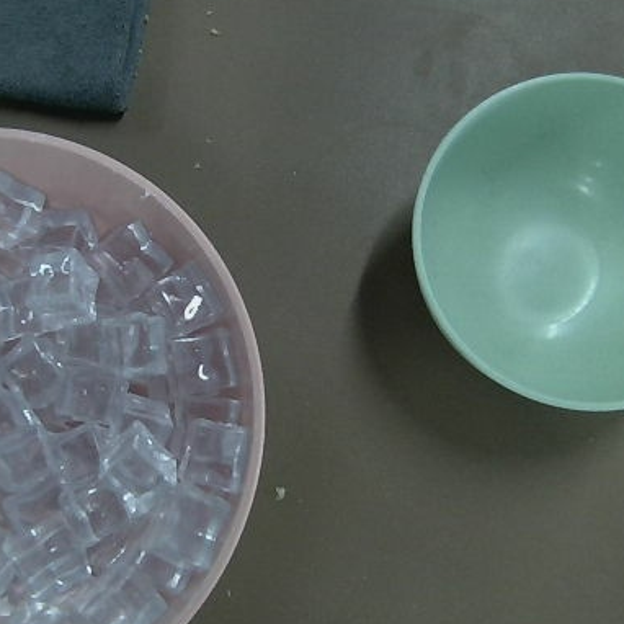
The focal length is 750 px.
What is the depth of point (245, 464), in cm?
24.7
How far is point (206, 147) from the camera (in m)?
0.362
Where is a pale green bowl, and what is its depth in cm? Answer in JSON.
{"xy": [588, 222], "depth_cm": 34.3}
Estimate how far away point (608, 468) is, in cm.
33.6
